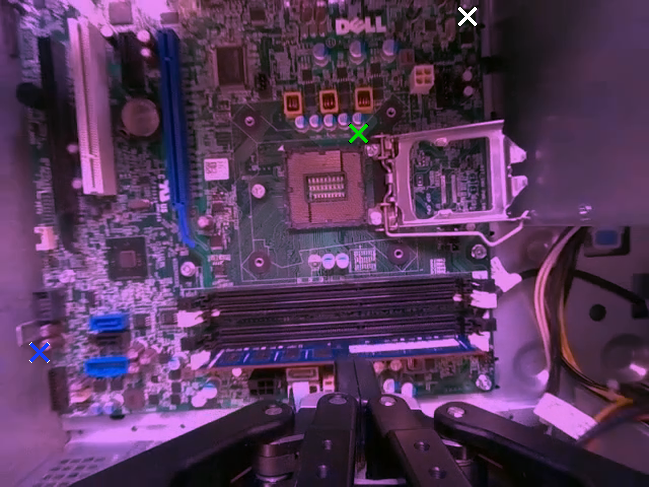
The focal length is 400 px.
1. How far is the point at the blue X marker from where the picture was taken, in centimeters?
Around 21.5cm.
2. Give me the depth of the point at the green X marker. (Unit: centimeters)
Around 21.4cm.
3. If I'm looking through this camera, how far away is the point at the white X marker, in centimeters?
Around 21.0cm.
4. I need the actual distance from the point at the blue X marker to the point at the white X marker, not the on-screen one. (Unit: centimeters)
Around 29.2cm.
